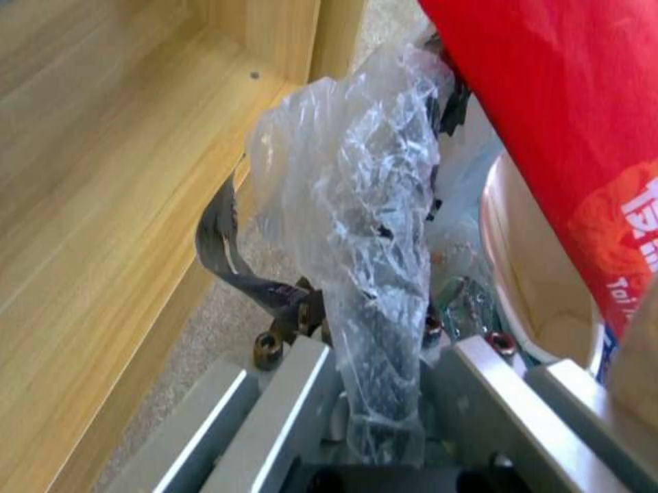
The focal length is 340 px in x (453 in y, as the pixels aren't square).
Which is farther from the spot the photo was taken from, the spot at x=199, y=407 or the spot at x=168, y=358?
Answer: the spot at x=168, y=358
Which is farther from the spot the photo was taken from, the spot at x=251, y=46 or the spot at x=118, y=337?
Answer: the spot at x=251, y=46
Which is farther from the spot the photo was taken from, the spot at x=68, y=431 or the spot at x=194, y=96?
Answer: the spot at x=194, y=96
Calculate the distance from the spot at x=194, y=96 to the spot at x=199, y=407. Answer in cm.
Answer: 45.7 centimeters
